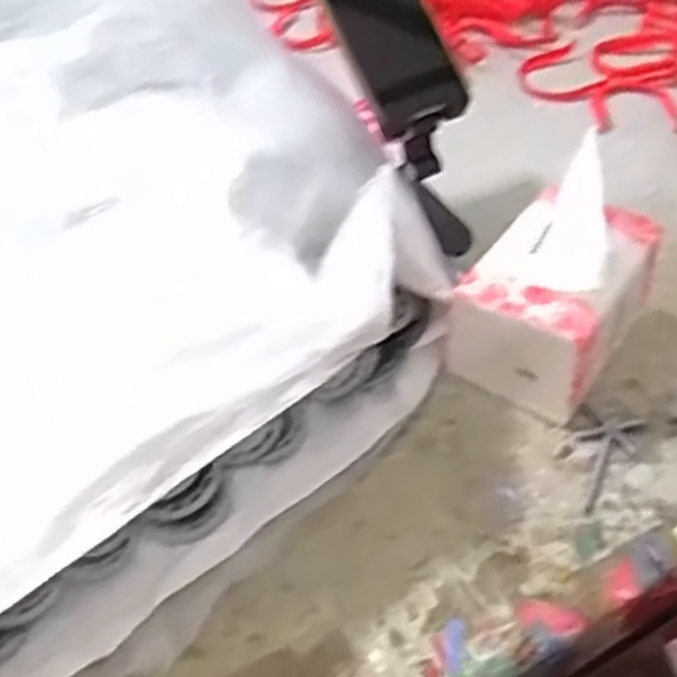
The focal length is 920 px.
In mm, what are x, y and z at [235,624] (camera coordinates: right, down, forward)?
(-58, 160, 521)

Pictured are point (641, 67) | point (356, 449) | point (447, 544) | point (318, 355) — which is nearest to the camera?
point (318, 355)

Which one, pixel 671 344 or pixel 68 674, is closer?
pixel 68 674

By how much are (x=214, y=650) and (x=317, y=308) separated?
197mm

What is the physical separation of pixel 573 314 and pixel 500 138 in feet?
1.228

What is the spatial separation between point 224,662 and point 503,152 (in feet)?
1.806

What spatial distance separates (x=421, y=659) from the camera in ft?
1.641

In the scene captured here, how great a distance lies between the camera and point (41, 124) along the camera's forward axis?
1.891 ft

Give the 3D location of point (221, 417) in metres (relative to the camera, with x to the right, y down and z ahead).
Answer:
(-0.058, 0.039, 0.464)

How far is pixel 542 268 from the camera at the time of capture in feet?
1.879

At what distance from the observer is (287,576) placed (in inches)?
21.11

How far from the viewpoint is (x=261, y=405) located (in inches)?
18.69

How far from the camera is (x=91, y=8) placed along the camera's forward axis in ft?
2.027

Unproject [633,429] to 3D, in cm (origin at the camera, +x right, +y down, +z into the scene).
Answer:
(19.2, 5.9, 59.6)

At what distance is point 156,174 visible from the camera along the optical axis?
54.0 cm

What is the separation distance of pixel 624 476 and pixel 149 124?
37.1 centimetres

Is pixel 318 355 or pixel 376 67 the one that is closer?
pixel 318 355

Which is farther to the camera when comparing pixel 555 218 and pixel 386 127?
pixel 386 127

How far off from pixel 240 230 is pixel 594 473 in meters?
0.264

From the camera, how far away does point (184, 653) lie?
1.678 ft

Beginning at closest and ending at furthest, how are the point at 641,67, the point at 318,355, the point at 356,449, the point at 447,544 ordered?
the point at 318,355 → the point at 447,544 → the point at 356,449 → the point at 641,67

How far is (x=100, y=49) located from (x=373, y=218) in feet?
0.699

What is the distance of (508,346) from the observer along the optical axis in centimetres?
58.6
